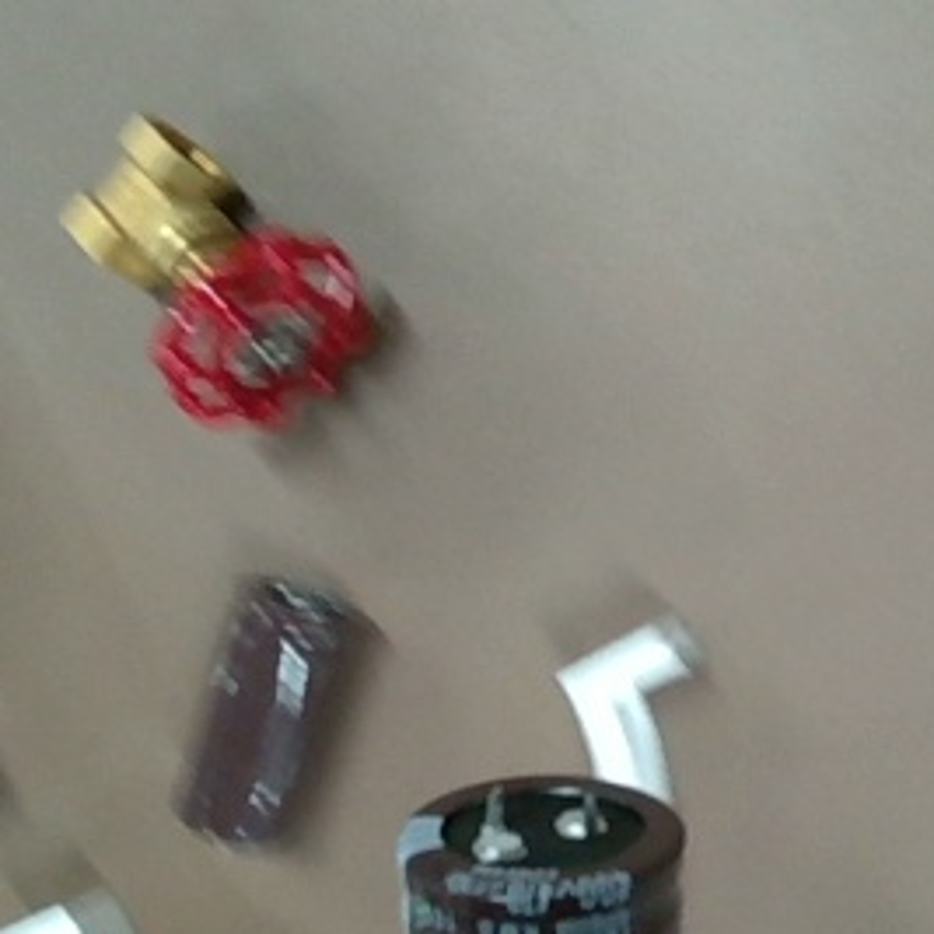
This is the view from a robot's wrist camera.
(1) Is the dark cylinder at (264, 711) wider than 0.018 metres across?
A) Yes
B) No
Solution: A)
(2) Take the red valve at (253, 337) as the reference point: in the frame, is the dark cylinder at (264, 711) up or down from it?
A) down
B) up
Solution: A)
